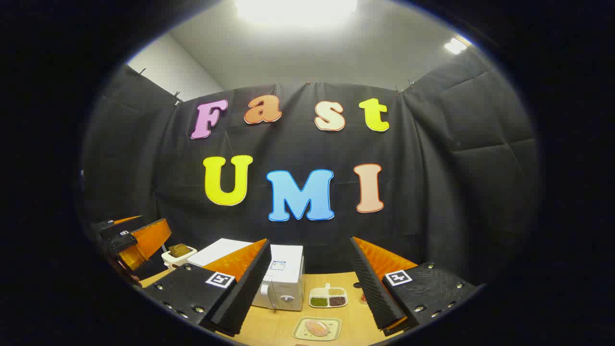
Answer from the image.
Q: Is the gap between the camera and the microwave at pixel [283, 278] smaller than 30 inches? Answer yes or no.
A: Yes.
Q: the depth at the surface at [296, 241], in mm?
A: Looks like 835 millimeters.
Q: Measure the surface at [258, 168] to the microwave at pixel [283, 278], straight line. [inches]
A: Straight line: 26.5 inches.
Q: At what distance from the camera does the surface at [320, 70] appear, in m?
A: I'd estimate 1.869 meters.
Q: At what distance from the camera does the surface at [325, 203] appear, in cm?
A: About 87.7 centimeters.
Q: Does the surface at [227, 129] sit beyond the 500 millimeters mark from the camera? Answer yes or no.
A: Yes.
